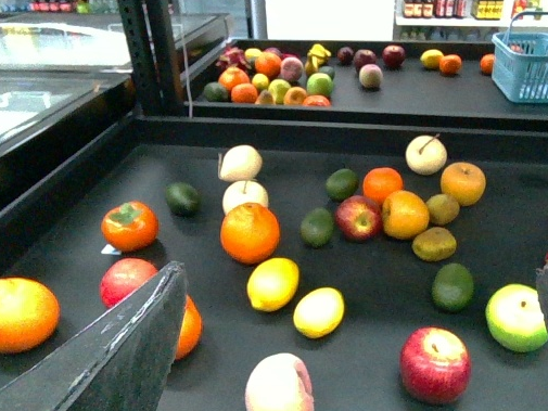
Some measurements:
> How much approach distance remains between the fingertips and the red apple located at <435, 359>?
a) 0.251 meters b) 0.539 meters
a
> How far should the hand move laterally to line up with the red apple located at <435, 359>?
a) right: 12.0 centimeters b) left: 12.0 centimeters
a
